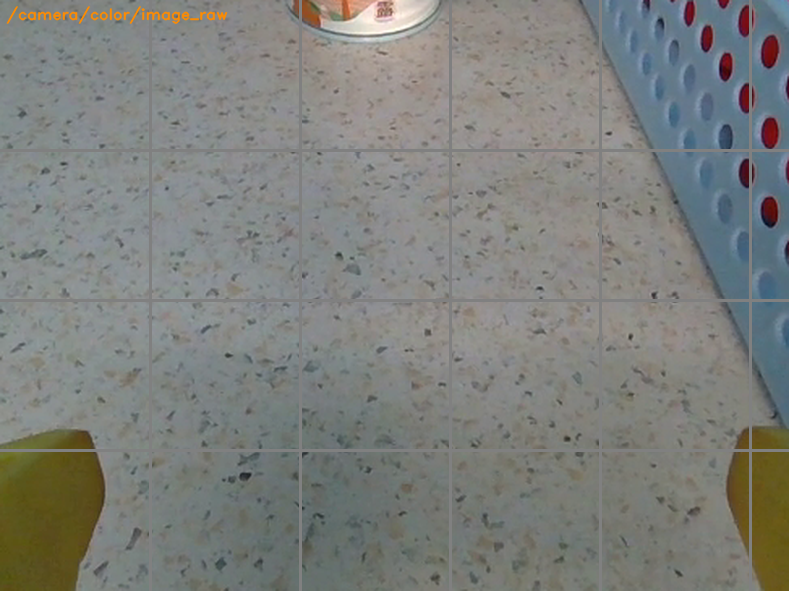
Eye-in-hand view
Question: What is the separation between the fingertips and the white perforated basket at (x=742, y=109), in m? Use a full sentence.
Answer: Measured from the fingertips, the white perforated basket at (x=742, y=109) is 0.15 metres away.

